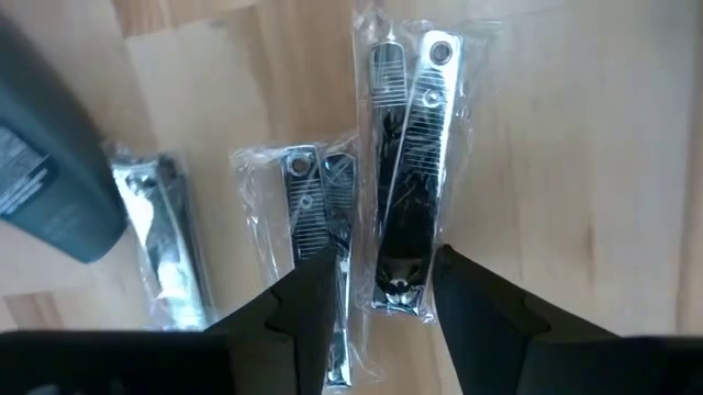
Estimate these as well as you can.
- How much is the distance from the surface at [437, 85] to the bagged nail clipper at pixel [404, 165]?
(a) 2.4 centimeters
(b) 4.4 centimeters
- (a)
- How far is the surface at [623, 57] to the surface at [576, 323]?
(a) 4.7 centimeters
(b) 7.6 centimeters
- (b)
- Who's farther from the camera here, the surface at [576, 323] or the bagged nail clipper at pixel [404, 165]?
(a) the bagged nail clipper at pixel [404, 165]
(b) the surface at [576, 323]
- (a)
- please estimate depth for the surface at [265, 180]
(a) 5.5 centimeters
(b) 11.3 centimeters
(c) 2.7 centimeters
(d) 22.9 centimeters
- (b)
